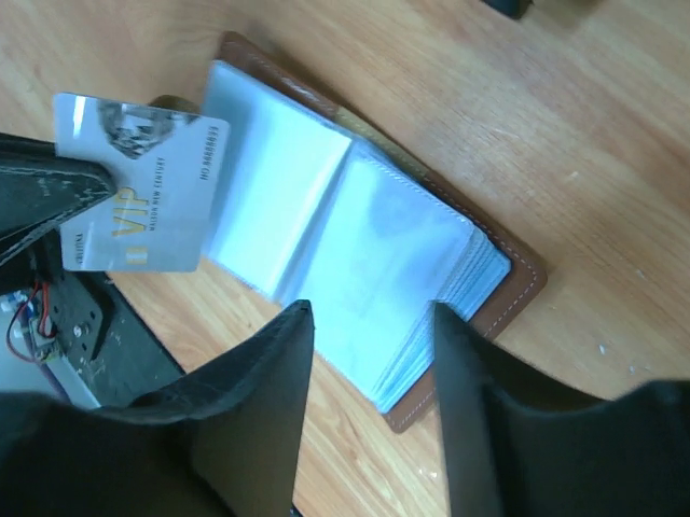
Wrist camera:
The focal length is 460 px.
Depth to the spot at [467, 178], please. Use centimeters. About 16.2 cm.
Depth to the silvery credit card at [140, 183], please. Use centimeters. About 17.7 cm.
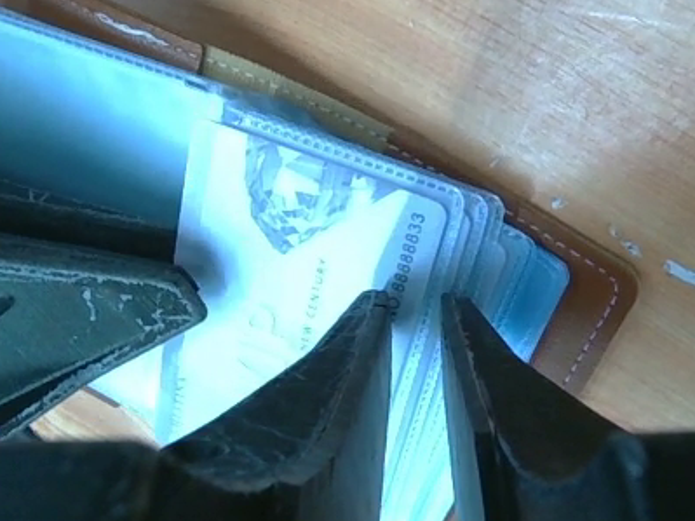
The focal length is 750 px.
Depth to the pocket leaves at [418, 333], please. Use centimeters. About 15.3 cm.
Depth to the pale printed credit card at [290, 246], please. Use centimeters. About 15.4 cm.
